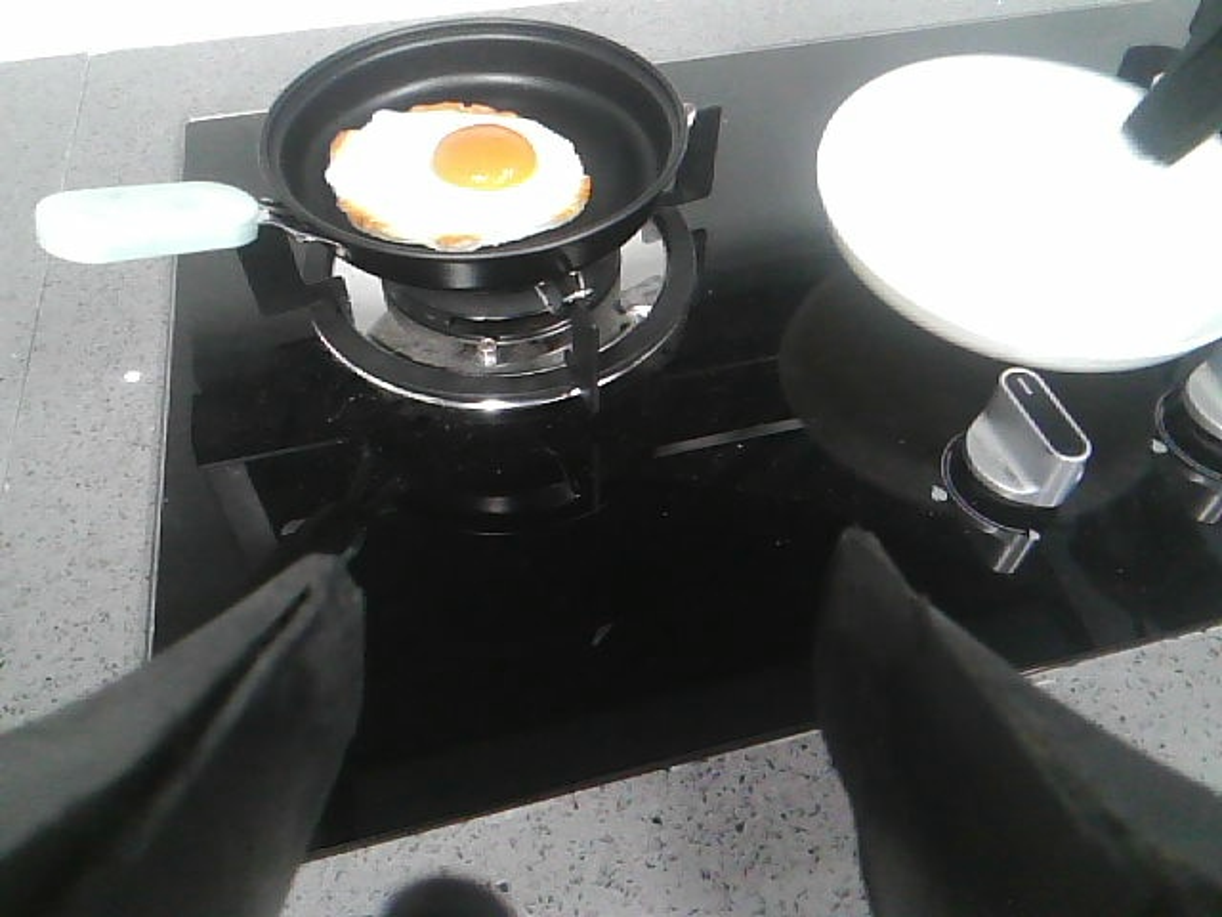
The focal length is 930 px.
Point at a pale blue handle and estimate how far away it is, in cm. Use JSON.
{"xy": [144, 218], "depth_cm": 28.7}
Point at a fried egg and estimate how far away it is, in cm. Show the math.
Location: (459, 169)
Edge pixels: (327, 177), (587, 177)
Size in pixels = 587 - 327 = 260 px
True size: about 10.2 cm
Distance = focal length * true size / size in pixels = 930 * 10.2 / 260 = 36.5 cm
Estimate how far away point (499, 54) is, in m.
0.42
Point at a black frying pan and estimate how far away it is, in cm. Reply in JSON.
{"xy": [480, 88], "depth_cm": 42.3}
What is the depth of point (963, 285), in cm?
36.6
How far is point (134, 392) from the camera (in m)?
0.39
